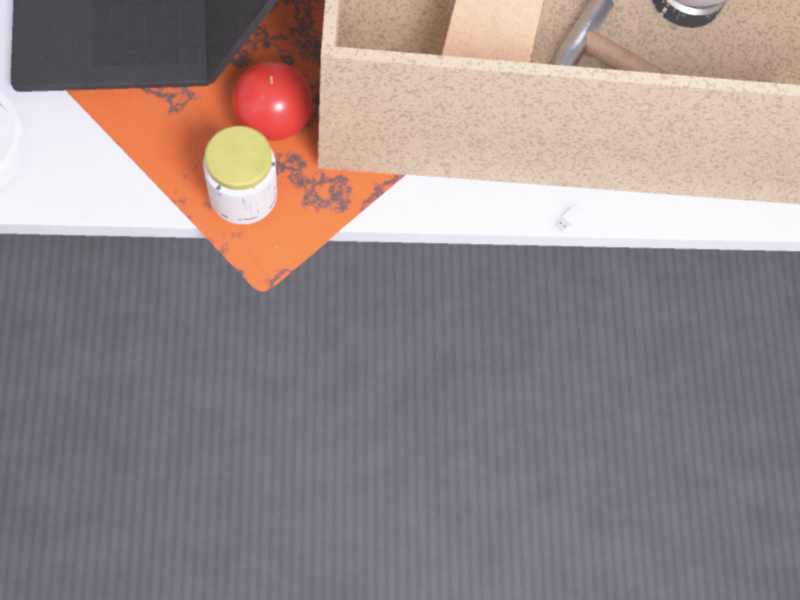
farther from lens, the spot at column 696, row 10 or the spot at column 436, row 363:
The spot at column 436, row 363
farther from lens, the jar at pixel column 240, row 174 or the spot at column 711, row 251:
The spot at column 711, row 251
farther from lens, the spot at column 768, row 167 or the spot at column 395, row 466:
The spot at column 395, row 466
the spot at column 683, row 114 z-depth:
1014 millimeters
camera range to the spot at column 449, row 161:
1125 millimeters
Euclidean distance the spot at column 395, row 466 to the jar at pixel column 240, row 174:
776 millimeters
